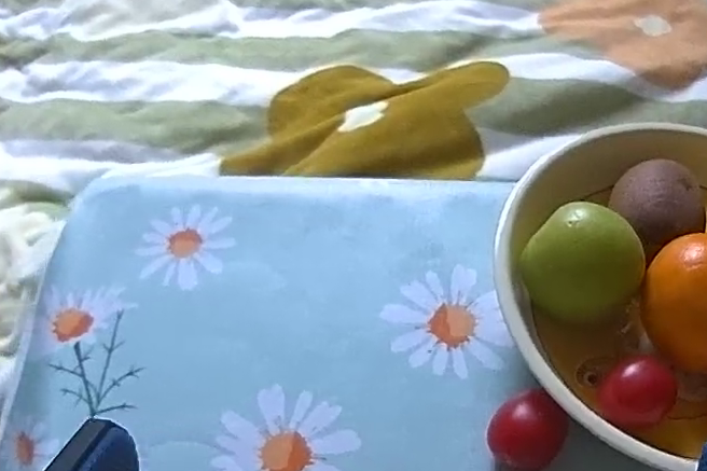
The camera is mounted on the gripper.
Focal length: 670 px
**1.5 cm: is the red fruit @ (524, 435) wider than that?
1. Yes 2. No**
1.

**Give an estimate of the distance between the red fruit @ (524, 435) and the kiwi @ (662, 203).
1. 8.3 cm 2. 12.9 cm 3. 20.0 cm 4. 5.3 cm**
2.

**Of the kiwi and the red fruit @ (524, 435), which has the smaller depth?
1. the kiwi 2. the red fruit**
2.

